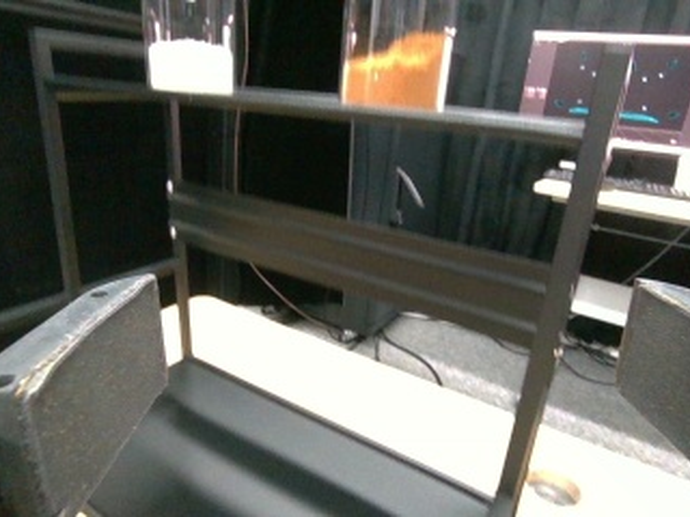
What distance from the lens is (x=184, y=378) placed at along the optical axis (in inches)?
18.09

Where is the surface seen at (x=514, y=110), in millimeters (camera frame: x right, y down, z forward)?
(777, -679, 2144)

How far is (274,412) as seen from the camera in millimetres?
421

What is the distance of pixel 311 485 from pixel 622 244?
61.17 inches

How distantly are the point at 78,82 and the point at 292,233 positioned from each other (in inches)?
7.45

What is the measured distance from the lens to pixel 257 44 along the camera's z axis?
134.6cm

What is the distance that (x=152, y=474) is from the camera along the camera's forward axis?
349 millimetres

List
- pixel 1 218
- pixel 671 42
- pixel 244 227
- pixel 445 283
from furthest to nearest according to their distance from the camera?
pixel 671 42, pixel 1 218, pixel 244 227, pixel 445 283

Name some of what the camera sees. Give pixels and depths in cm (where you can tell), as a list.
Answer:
- orange jar [397, 52]
- white jar [192, 48]: 29.0 cm

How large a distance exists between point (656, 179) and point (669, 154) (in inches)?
4.56

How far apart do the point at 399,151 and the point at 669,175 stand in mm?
1018

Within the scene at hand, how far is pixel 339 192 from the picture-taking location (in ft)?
5.58

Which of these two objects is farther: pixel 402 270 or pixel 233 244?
pixel 233 244

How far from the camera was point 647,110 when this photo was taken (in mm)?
1701

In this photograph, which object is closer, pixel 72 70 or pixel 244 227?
pixel 244 227

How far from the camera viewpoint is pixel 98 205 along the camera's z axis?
1.29 meters

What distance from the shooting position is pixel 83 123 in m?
1.20

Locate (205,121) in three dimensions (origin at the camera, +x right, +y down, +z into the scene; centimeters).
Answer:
(-43.4, -42.7, 146.0)
